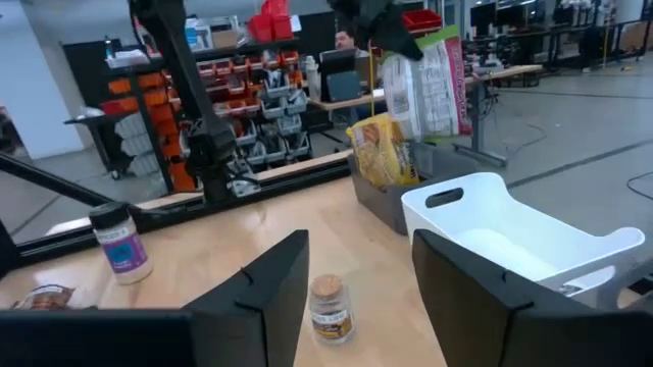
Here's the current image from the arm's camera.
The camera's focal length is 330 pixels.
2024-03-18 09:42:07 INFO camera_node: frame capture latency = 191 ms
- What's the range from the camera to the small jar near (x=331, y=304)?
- 0.300 m
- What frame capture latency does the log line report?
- 191 ms
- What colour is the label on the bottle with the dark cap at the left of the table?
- The label is mostly purple.
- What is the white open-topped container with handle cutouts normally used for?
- It is normally used for holding, storing or carrying items.
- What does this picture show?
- A gripper's black fingers reach over a light wooden table holding a corked jar, a capped bottle, a white basket and a grey bin with a yellow bag, with shelves of parts bins and a person in the background.
